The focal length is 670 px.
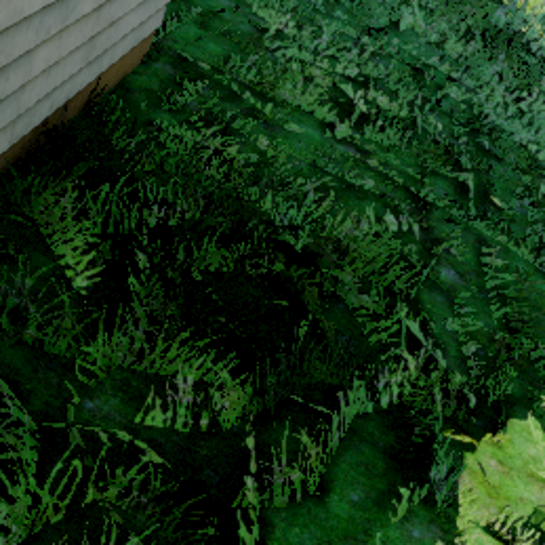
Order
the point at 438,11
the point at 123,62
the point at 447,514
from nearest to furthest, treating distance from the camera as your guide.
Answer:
the point at 447,514
the point at 123,62
the point at 438,11

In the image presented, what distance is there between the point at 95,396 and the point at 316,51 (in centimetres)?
675

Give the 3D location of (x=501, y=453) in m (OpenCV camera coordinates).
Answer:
(1.59, 1.34, 5.27)

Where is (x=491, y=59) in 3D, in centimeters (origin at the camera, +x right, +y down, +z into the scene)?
(337, -341, 1247)

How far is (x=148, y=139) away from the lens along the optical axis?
6018 mm

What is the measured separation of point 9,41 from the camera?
3615mm

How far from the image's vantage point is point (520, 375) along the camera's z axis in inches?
241

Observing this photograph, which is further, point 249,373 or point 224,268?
point 224,268

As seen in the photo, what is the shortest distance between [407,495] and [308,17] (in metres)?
7.63

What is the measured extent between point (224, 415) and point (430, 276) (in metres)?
3.11

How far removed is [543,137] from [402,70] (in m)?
2.12

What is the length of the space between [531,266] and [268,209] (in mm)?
3389

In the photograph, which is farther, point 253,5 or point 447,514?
point 253,5

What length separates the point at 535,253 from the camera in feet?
25.1

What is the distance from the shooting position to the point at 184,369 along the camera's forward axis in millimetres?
4227

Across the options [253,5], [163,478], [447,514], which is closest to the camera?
[163,478]

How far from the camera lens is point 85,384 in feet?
12.6

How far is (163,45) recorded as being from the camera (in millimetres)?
7480

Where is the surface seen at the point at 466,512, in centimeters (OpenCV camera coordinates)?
(118, 156, 458)

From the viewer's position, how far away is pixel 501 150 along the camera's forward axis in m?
9.65

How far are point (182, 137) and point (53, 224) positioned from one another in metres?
2.10

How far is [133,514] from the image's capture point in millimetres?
3398

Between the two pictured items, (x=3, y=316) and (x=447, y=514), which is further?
(x=447, y=514)
